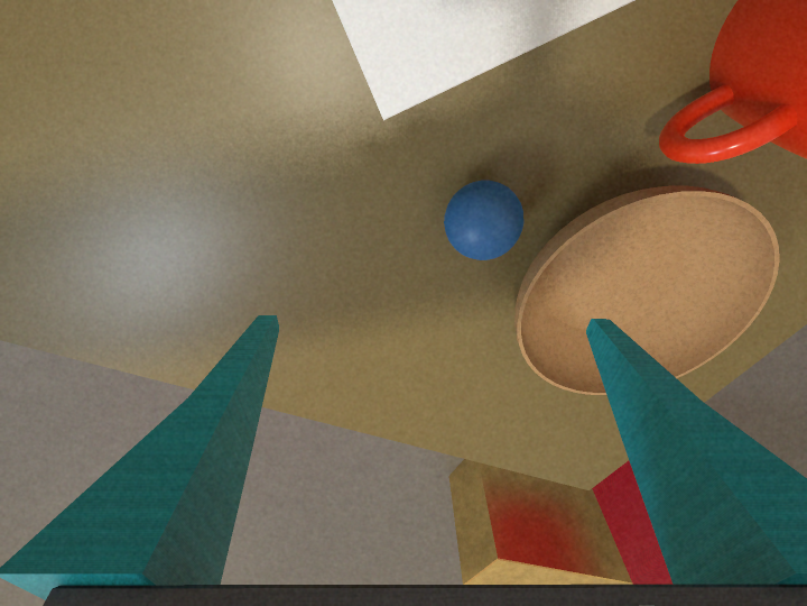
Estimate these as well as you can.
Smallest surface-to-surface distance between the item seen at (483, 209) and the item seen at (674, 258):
1.6cm
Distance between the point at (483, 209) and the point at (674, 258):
14.8cm
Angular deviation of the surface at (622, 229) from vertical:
90°
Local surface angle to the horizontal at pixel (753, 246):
72°
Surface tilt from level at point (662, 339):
47°
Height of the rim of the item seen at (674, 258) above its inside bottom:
3.7cm
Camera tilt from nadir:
36°
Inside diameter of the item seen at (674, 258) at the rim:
14.1cm
